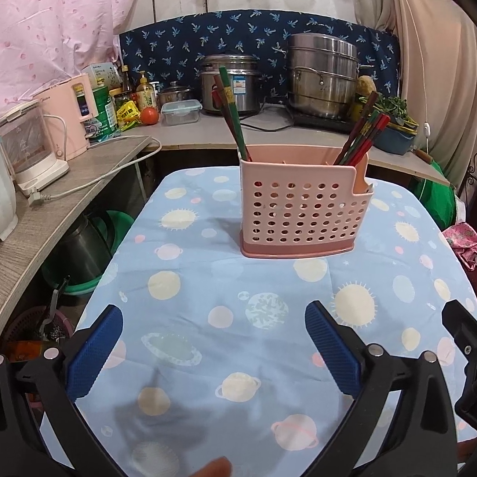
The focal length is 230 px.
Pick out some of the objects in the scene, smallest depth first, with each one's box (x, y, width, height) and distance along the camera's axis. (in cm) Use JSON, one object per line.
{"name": "chopstick", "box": [347, 114, 43, 53], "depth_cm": 16.9}
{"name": "chopstick", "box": [334, 91, 45, 74], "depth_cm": 18.3}
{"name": "chopstick", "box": [219, 66, 32, 95], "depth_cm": 19.1}
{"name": "pink plastic basket", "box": [240, 145, 132, 113], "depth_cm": 25.7}
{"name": "pink electric kettle", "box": [33, 74, 65, 86], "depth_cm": 43.6}
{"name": "stainless steel steamer pot", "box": [287, 33, 71, 87], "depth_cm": 52.4}
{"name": "clear plastic container", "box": [161, 99, 41, 26], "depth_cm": 71.3}
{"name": "red tomato", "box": [140, 107, 19, 18], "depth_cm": 77.2}
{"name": "yellow sauce bottle", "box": [136, 71, 22, 41], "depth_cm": 83.2}

